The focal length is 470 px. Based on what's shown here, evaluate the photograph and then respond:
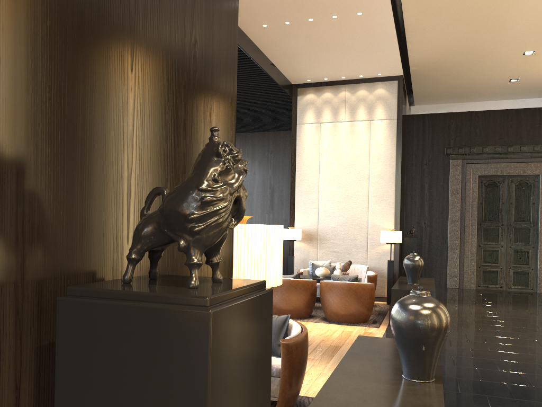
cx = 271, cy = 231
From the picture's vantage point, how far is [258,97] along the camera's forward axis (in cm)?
943

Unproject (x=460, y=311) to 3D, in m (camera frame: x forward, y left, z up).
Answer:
(7.81, -3.16, -1.33)

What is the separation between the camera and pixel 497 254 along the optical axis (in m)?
11.0

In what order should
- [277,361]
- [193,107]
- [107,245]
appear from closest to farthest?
1. [107,245]
2. [193,107]
3. [277,361]

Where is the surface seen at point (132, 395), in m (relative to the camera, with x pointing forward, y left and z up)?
(0.61, 0.18, -0.21)

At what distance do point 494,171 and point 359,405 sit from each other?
10.2m

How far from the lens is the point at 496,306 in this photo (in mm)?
8421

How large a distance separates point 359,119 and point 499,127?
4108mm

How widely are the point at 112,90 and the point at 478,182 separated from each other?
11542 mm

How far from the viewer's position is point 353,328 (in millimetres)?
6298

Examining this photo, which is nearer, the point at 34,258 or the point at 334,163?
the point at 34,258

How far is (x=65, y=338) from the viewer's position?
2.12 ft

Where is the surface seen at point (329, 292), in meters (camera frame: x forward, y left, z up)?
(6.56, -0.82, -0.85)

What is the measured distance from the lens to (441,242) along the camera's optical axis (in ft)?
36.8

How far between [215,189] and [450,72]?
375 inches

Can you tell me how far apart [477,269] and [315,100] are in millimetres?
5637

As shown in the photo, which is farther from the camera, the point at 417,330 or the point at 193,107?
the point at 417,330

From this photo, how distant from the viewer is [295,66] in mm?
8268

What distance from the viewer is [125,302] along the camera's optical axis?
2.03ft

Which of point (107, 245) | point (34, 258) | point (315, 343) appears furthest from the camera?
point (315, 343)

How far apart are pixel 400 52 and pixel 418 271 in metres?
3.66

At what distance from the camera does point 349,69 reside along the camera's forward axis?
8.38 meters

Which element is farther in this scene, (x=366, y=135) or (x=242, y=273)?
(x=366, y=135)
